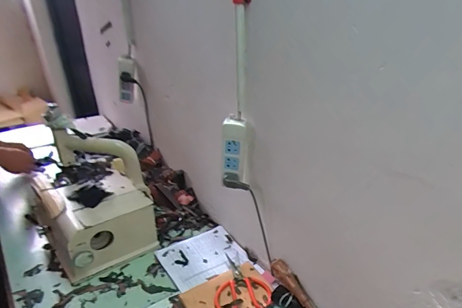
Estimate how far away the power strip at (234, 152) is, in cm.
80.1
